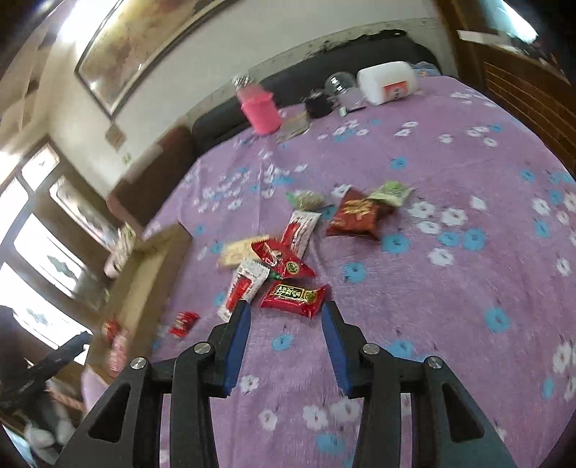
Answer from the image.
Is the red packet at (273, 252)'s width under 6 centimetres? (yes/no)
Yes.
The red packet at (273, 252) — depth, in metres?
0.214
